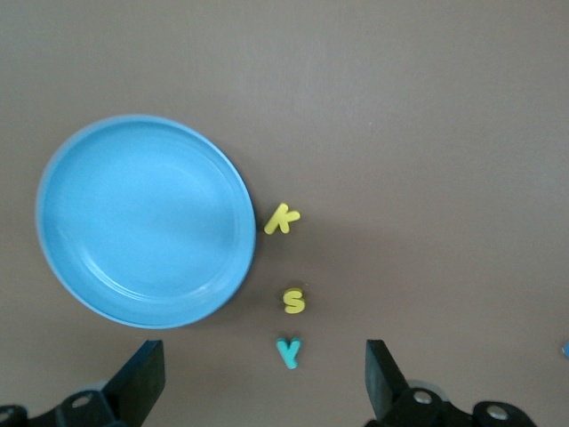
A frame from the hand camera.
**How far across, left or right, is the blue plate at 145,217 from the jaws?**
left: 0.128 m

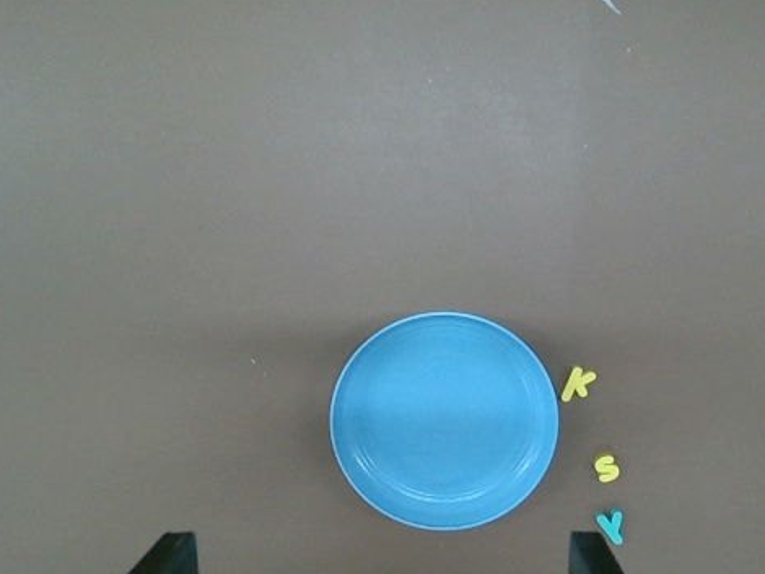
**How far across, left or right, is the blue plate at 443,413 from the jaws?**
right: 0.026 m

